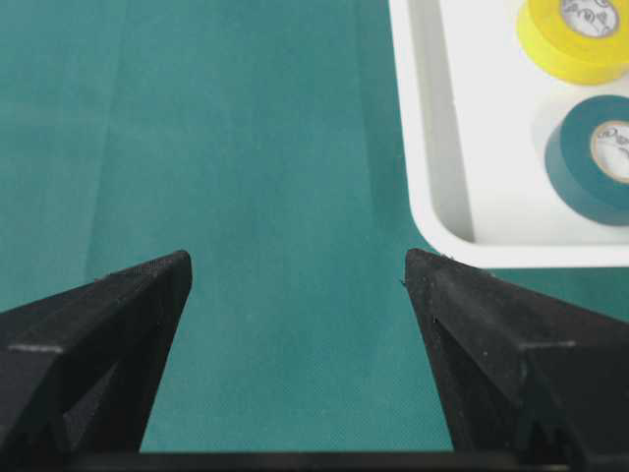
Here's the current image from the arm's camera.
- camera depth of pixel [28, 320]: 10.1 centimeters
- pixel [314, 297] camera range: 31.2 centimeters
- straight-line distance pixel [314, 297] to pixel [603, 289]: 14.7 centimeters
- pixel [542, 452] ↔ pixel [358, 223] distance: 24.2 centimeters
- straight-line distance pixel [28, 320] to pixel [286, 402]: 20.3 centimeters
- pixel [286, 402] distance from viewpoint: 29.2 centimeters
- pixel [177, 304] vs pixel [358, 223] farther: pixel [358, 223]
